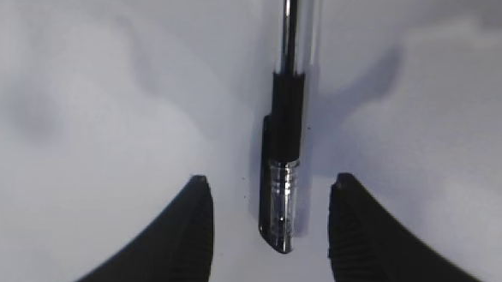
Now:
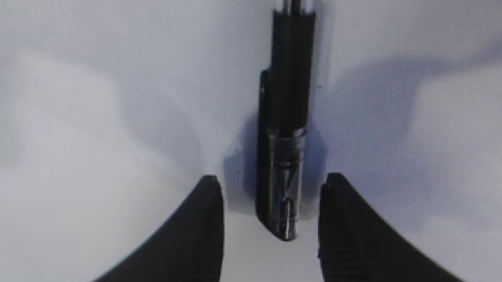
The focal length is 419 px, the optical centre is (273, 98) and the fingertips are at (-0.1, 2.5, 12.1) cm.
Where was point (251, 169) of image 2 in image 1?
[255, 194]
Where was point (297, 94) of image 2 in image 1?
[291, 133]
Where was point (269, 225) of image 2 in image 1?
[269, 240]
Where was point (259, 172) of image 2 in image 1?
[262, 197]
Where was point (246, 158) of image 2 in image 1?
[251, 186]
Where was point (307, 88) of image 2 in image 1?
[299, 129]
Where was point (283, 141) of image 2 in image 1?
[281, 170]
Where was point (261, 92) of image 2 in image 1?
[264, 131]
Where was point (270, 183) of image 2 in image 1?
[270, 205]
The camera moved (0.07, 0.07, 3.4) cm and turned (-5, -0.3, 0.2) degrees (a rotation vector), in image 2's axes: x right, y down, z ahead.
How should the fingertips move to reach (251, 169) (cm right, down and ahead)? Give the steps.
In image 1: (255, 194)
Lens distortion: small
Without the rotation = (255, 194) rotated by (5, 0.3, -0.2) degrees = (258, 156)
Parallax in y = 156 - 169 = -13 px
Pixels from centre = 156 - 98 = 58 px
Depth = (focal length * move down - pixels from centre * move ahead) / parallax = (419 * 0.07 - 58 * 3.4) / (-13) = (29.33 - 197.2) / (-13) = -167.87 / (-13) = 12.9 cm
Right of the camera = (x - centre x) * depth / focal length = (251 - 273) * 12.9 / 419 = -0.7 cm
Down from the camera = (y - centre y) * depth / focal length = (169 - 98) * 12.9 / 419 = 2.2 cm
From the fingertips = (right, down, depth) - fingertips = (-0.7, 2.2, 12.9) - (-0.1, 2.5, 12.1) = (-0.6, -0.3, 0.8) cm
Between the fingers? maybe
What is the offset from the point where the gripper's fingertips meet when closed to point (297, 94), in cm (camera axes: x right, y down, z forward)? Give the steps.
In image 1: (291, 133)
Lens distortion: small
Without the rotation = (291, 133) rotated by (5, 0.3, -0.2) degrees = (293, 96)
Parallax in x = 293 - 297 = -4 px, too small to triangulate
Depth by eye: about 10.6 cm
Right of the camera = (x - centre x) * depth / focal length = (297 - 273) * 10.6 / 419 = 0.6 cm
Down from the camera = (y - centre y) * depth / focal length = (94 - 98) * 10.6 / 419 = -0.1 cm
From the fingertips = (right, down, depth) - fingertips = (0.6, -0.1, 10.6) - (-0.1, 2.5, 12.1) = (0.7, -2.6, -1.5) cm
Between the fingers? no
